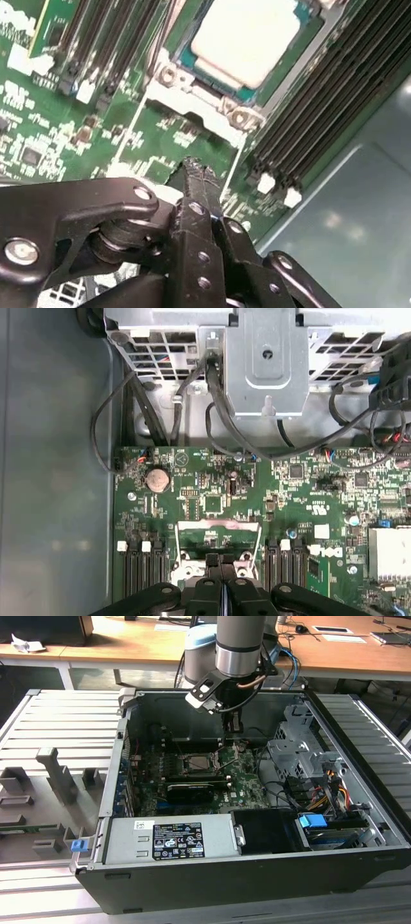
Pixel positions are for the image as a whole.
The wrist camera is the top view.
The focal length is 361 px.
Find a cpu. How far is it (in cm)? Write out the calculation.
Location: (251, 35)
Opposite edges: (211, 7), (283, 52)
Size in pixels = √((283 - 211)² + (52 - 7)²) = 85 px
Actual size ≈ 4.3 cm
Depth = focal length × actual size / size in pixels = 361 × 4.3 / 85 = 18.3 cm
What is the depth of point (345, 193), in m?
0.204
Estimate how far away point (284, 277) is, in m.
0.111
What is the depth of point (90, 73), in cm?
18.6
